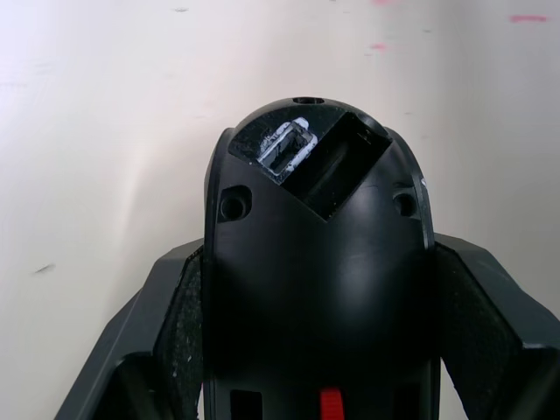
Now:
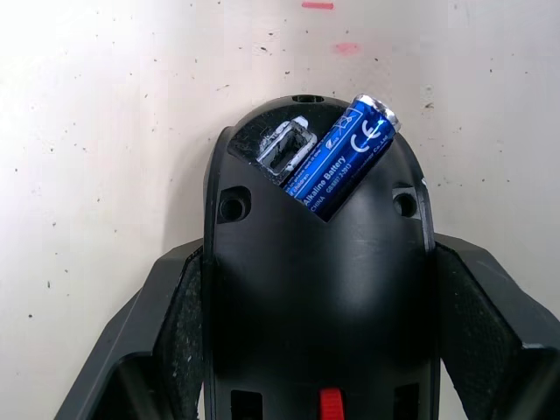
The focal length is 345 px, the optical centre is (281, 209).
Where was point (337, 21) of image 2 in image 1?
out of view
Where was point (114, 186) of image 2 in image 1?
[224, 68]
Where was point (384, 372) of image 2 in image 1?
on the gripper
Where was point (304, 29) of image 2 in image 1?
out of view
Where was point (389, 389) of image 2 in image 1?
on the gripper
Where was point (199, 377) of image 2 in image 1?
on the gripper
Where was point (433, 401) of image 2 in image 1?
on the gripper
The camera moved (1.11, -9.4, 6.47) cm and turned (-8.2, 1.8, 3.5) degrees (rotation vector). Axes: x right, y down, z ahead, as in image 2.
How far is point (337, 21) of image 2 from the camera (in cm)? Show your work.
In image 1: out of view, so can't triangulate
Depth ≈ 12.3 cm
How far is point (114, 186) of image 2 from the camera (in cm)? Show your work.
In image 1: (224, 68)
Lens distortion: small
Corrected for the turn = (224, 68) rotated by (8.2, -1.8, -3.5) degrees = (197, 10)
Shift in y = 10 − 186 = -176 px
Pixels from centre = 10 − 209 = -199 px
Depth = (focal length × move down − pixels from centre × move ahead) / shift = (345 × (-9.4) − (-199) × 6.47) / (-176) = (-3243 − (-1287.53)) / (-176) = -1955.47 / (-176) = 11.1 cm
